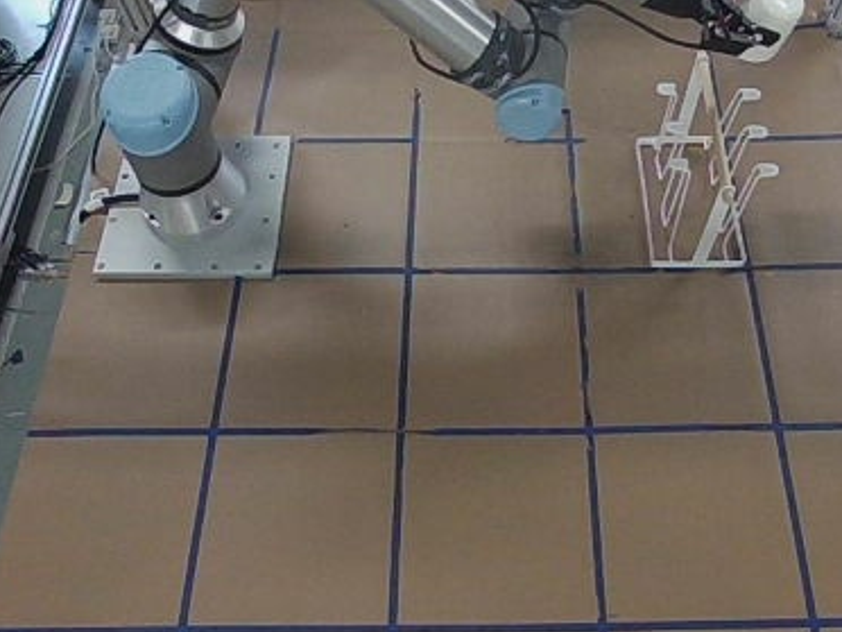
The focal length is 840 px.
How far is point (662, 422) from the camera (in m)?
1.063
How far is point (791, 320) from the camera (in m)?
1.135
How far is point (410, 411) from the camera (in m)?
1.076
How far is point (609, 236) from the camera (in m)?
1.204
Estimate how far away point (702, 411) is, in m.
1.069
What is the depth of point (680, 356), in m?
1.112
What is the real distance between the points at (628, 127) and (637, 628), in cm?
74.2
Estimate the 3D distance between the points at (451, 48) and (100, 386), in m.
0.636
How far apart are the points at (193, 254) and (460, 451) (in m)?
0.477
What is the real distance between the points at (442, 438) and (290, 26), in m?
0.797
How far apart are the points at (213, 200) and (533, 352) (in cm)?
49.2
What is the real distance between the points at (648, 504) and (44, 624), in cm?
71.2
